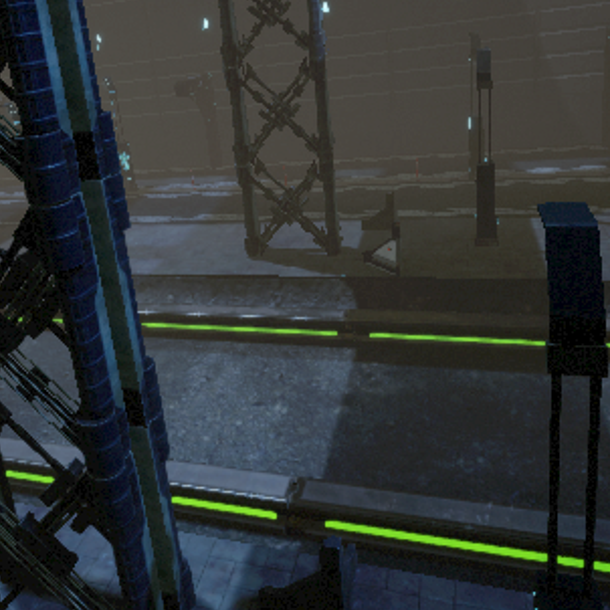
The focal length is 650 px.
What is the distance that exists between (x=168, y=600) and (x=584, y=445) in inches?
339

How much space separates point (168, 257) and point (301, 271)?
16.2ft

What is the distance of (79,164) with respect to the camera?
6287mm

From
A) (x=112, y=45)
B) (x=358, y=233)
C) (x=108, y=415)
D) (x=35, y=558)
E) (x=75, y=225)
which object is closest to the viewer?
(x=75, y=225)

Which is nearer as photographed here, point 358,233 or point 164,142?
point 358,233

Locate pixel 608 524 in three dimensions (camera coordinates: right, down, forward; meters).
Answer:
(4.28, 3.08, 10.98)

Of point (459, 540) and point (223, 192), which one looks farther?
point (223, 192)

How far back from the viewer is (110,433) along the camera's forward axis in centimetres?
671

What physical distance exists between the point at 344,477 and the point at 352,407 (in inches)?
90.7

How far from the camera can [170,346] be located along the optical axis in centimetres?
1815

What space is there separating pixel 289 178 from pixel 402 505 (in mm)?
20569

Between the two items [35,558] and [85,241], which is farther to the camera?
[35,558]

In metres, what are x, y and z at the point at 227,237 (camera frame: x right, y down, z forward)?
(-2.89, -2.49, 22.92)

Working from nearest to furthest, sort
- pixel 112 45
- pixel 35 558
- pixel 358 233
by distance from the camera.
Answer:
pixel 35 558
pixel 358 233
pixel 112 45

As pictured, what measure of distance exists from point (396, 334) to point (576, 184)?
1173cm

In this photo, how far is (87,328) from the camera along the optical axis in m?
6.27

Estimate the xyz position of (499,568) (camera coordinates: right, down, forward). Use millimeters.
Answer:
(2767, 3844, 11072)

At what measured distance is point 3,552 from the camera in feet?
25.9

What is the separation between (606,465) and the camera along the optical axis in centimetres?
1325

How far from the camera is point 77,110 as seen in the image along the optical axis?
19.7 feet

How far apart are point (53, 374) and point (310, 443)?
754 centimetres

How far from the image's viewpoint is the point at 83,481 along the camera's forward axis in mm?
7102

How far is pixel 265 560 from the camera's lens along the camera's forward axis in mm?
9933
